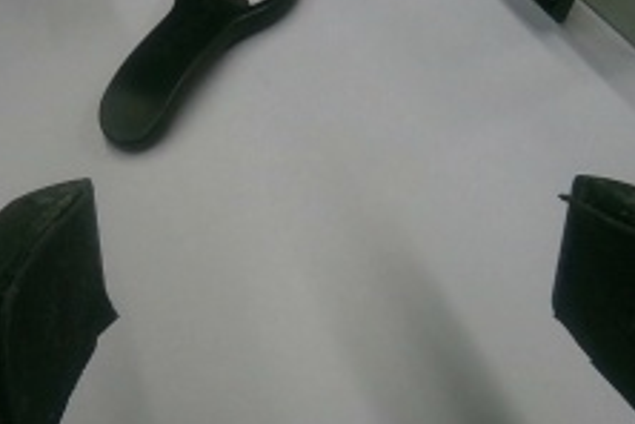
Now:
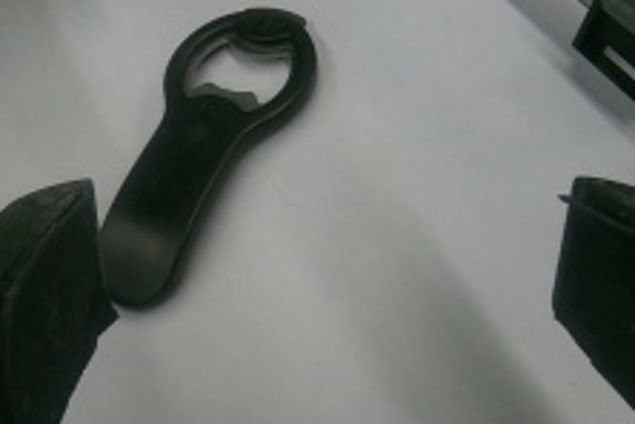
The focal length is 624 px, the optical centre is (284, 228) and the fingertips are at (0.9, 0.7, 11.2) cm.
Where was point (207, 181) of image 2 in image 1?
[198, 55]
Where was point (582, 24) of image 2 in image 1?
out of view
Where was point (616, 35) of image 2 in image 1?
out of view
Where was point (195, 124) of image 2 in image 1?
[196, 15]
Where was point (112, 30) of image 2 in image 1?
out of view
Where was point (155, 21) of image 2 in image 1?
out of view
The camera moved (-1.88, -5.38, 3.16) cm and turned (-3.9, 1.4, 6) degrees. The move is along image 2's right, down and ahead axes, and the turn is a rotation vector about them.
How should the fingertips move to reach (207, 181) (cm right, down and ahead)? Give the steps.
Same point in image 1: (198, 55)
Lens distortion: small
Corrected for the turn = (198, 55) rotated by (3.9, -1.4, -6) degrees = (160, 19)
Disparity in y = 19 − 181 = -162 px
Pixels from centre = 19 − 228 = -209 px
Depth = (focal length × move down − pixels from centre × move ahead) ÷ disparity = (624 × (-5.38) − (-209) × 3.16) ÷ (-162) = (-3357.12 − (-660.44)) ÷ (-162) = -2696.68 ÷ (-162) = 16.6 cm
Right of the camera = (x − centre x) × depth ÷ focal length = (207 − 284) × 16.6 ÷ 624 = -2.0 cm
Down from the camera = (y − centre y) × depth ÷ focal length = (181 − 228) × 16.6 ÷ 624 = -1.3 cm
Offset = (right, down, depth) − fingertips = (-2.0, -1.3, 16.6) − (0.9, 0.7, 11.2) = (-2.9, -2.0, 5.4) cm
Between the fingers? no
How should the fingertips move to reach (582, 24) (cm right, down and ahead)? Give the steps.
Same point in image 1: out of view, so can't triangulate
Depth by eye ≈ 15.5 cm
Right of the camera = (x − centre x) × depth ÷ focal length = (582 − 284) × 15.5 ÷ 624 = 7.4 cm
Down from the camera = (y − centre y) × depth ÷ focal length = (24 − 228) × 15.5 ÷ 624 = -5.1 cm
Offset = (right, down, depth) − fingertips = (7.4, -5.1, 15.5) − (0.9, 0.7, 11.2) = (6.5, -5.8, 4.3) cm
Between the fingers? no
